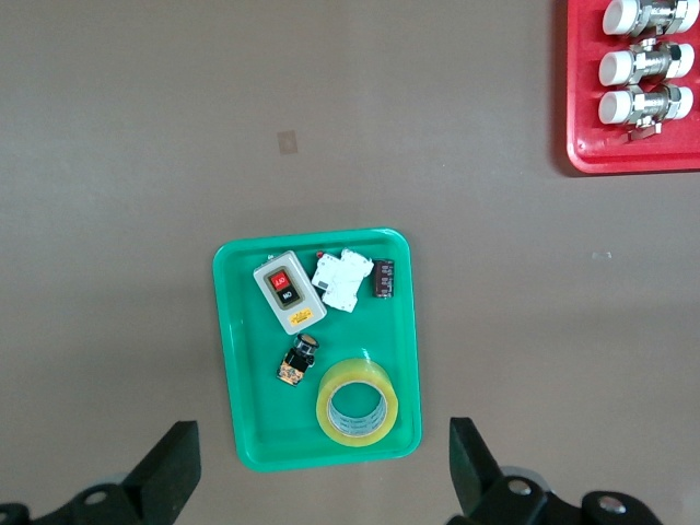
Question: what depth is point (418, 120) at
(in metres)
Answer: 0.573 m.

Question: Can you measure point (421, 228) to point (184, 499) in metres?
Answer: 0.498 m.

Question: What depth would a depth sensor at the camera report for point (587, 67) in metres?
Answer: 0.579 m.

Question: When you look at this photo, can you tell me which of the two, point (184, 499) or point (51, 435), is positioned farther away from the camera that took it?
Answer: Point (51, 435).

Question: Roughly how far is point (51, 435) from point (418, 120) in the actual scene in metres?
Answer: 0.687 m.

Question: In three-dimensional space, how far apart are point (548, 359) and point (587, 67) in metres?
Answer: 0.418 m.

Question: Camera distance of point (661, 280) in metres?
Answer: 0.623 m.

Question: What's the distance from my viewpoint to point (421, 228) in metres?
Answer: 0.594 m.

